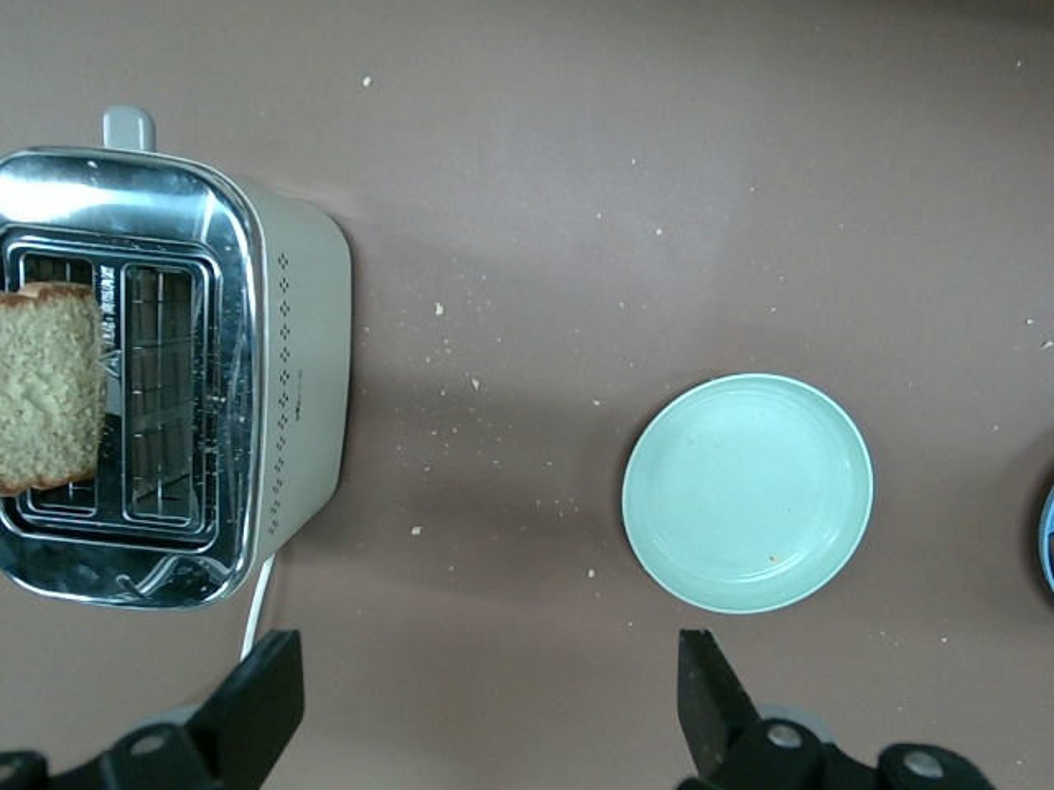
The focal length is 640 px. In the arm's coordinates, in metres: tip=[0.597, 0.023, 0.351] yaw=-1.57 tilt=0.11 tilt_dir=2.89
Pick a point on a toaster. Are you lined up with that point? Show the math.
Toaster: at (218, 275)
Going straight down, the gripper lands at: (532, 393)
Offset right in the image: about -0.154 m
Offset up in the image: about 0.096 m
Image right, in the arm's axes = (cos(yaw), sin(yaw)) = (cos(-1.57), sin(-1.57)) = (0.001, -1.000)
Image up, in the arm's axes = (-sin(yaw), cos(yaw)) = (1.000, 0.001)
Move = offset right * image right + offset up * image up = -0.154 * (0.001, -1.000) + 0.096 * (1.000, 0.001) = (0.096, 0.154) m
New position = tip + move = (0.597, 0.023) + (0.096, 0.154) = (0.693, 0.177) m
Distance to move = sqrt(0.096^2 + 0.154^2) = 0.181 m
Lined up (within 0.02 m)? 0.181 >= 0.02, so no
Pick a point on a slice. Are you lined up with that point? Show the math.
Slice: at (53, 320)
Going straight down, the gripper lands at: (532, 393)
Offset right in the image: about -0.237 m
Offset up in the image: about 0.075 m
Image right, in the arm's axes = (cos(yaw), sin(yaw)) = (cos(-1.57), sin(-1.57)) = (0.001, -1.000)
Image up, in the arm's axes = (-sin(yaw), cos(yaw)) = (1.000, 0.001)
Move = offset right * image right + offset up * image up = -0.237 * (0.001, -1.000) + 0.075 * (1.000, 0.001) = (0.075, 0.237) m
New position = tip + move = (0.597, 0.023) + (0.075, 0.237) = (0.672, 0.260) m
Distance to move = sqrt(0.075^2 + 0.237^2) = 0.249 m
Lined up (within 0.02 m)? 0.249 >= 0.02, so no
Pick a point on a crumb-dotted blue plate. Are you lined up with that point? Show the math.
Crumb-dotted blue plate: at (748, 489)
Going straight down, the gripper lands at: (532, 393)
Offset right in the image: about 0.177 m
Offset up in the image: about -0.082 m
Image right, in the arm's axes = (cos(yaw), sin(yaw)) = (cos(-1.57), sin(-1.57)) = (0.001, -1.000)
Image up, in the arm's axes = (-sin(yaw), cos(yaw)) = (1.000, 0.001)
Move = offset right * image right + offset up * image up = 0.177 * (0.001, -1.000) + (-0.082) * (1.000, 0.001) = (-0.082, -0.177) m
New position = tip + move = (0.597, 0.023) + (-0.082, -0.177) = (0.515, -0.154) m
Distance to move = sqrt((-0.082)^2 + (-0.177)^2) = 0.195 m
Lined up (within 0.02 m)? 0.195 >= 0.02, so no
